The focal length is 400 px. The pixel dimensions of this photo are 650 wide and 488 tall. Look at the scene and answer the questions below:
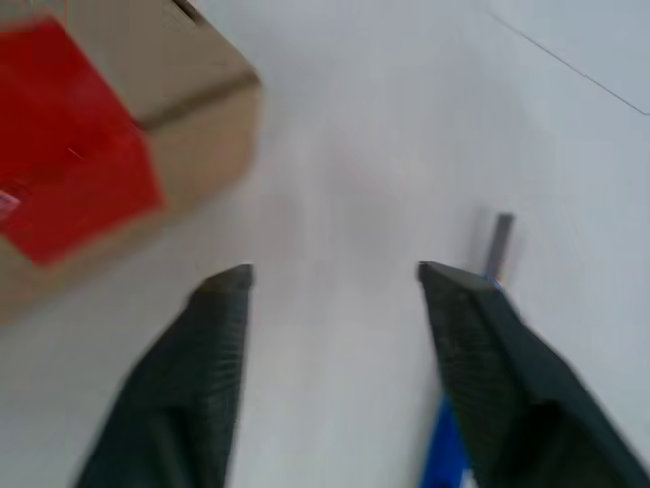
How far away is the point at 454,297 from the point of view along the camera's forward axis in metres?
0.080

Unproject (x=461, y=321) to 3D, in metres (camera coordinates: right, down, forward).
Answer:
(0.027, 0.015, 0.076)

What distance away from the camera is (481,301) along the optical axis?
72mm

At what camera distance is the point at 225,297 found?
0.080 m

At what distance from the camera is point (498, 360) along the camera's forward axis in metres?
0.064

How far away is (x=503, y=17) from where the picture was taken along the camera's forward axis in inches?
11.32

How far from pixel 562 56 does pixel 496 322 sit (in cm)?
29.3

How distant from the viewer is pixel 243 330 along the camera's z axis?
0.085 meters

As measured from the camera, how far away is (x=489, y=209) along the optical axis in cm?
20.4

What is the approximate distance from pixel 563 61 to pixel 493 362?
0.976 feet

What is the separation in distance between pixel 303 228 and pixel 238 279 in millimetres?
86

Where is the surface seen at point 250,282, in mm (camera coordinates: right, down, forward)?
(-17, 9, 96)

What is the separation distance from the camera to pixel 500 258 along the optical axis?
0.186 metres

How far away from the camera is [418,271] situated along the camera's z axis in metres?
0.107

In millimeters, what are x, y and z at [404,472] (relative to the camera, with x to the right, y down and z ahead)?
(30, 83, 144)
